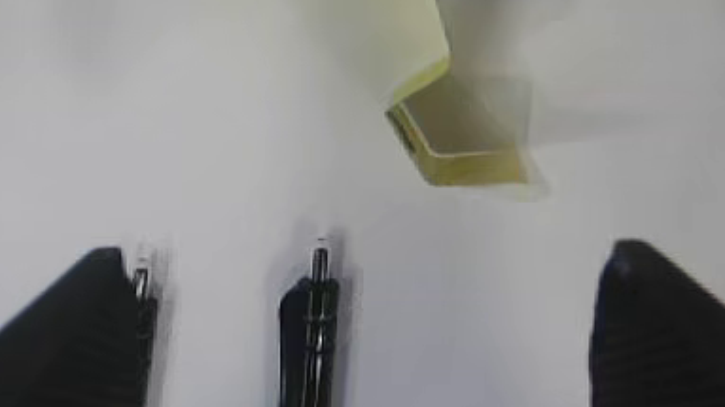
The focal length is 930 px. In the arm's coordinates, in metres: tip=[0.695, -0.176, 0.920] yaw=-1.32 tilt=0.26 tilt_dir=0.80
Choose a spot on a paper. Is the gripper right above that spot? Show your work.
Paper: at (392, 21)
Spot straight below the gripper: (415, 75)
Error right in the image ≈ -0.006 m
Error up in the image ≈ 0.014 m
Image right, in the arm's axes = (cos(yaw), sin(yaw)) = (cos(-1.32), sin(-1.32)) = (0.248, -0.969)
Image up, in the arm's axes = (-sin(yaw), cos(yaw)) = (0.969, 0.248)
Move = error right · image right + error up · image up = -0.006 · (0.248, -0.969) + 0.014 · (0.969, 0.248) = (0.012, 0.009) m
Target = tip + move = (0.695, -0.176) + (0.012, 0.009) = (0.707, -0.167) m
Distance to move = √(0.012² + 0.009²) = 0.015 m
Lined up (within 0.02 m)? 0.015 < 0.02, so yes
